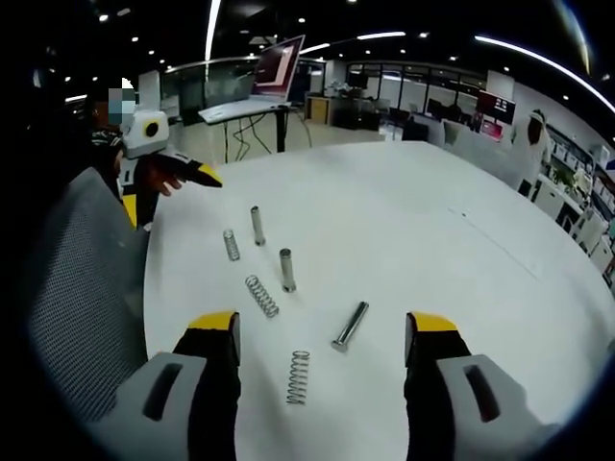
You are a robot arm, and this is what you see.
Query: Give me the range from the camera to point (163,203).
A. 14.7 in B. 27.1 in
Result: A
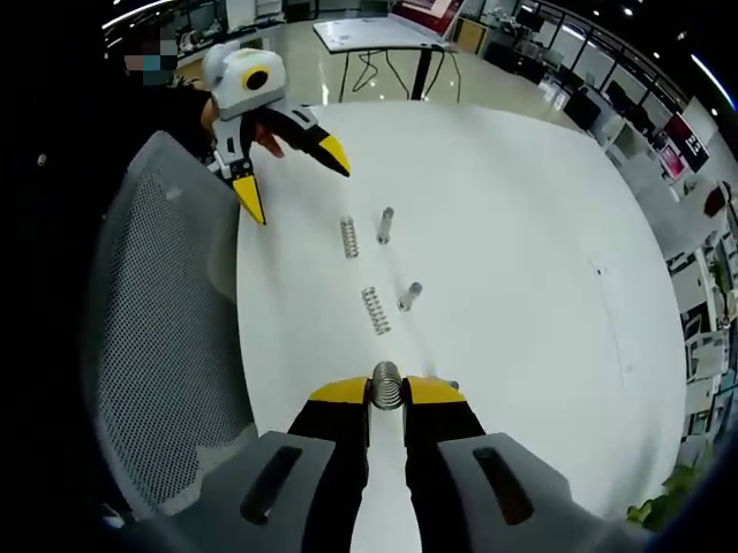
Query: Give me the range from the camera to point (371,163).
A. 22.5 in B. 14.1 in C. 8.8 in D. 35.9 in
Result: B
